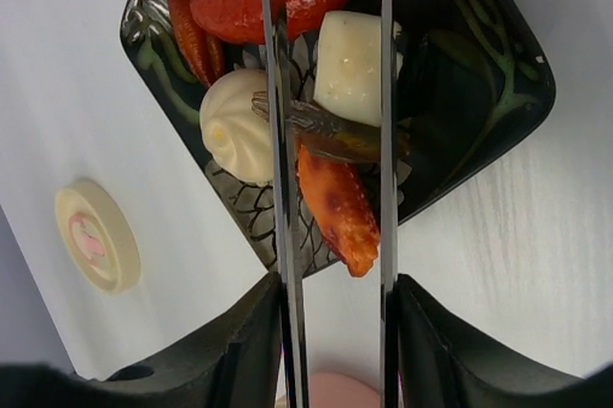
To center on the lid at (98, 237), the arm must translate left.
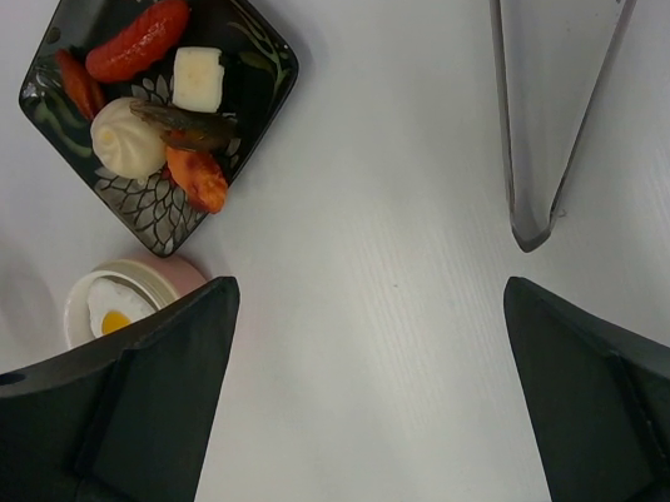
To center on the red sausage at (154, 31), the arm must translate left.
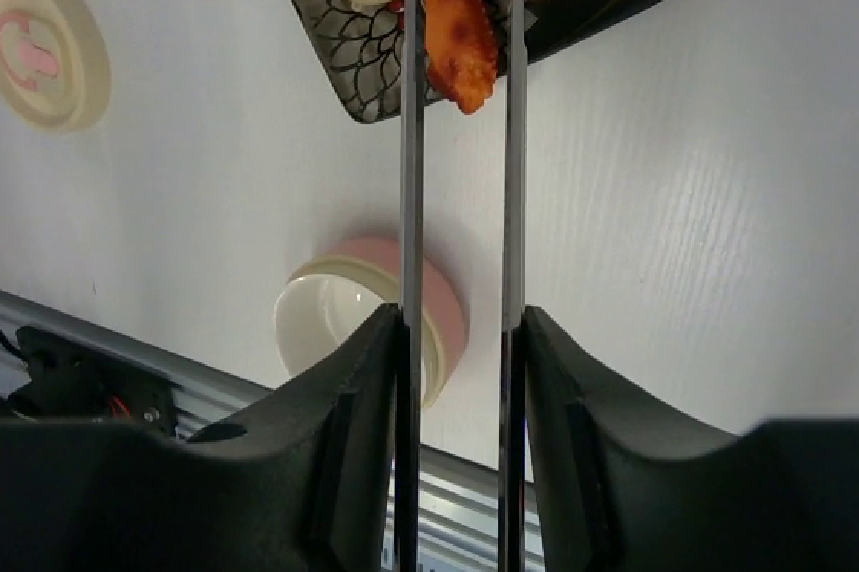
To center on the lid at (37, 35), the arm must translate left.
